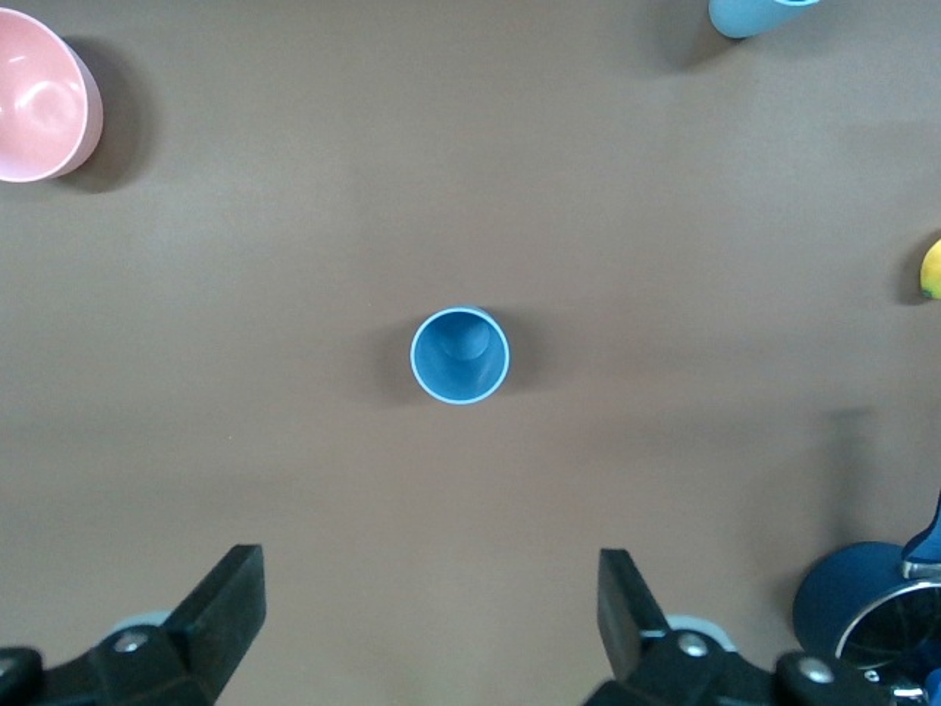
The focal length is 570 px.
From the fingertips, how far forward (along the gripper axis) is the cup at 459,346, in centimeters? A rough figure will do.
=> About 40 cm.
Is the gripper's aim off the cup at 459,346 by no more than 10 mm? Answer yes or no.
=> No.
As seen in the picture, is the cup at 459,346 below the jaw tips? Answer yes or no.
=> No.
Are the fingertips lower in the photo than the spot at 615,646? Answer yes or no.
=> No.
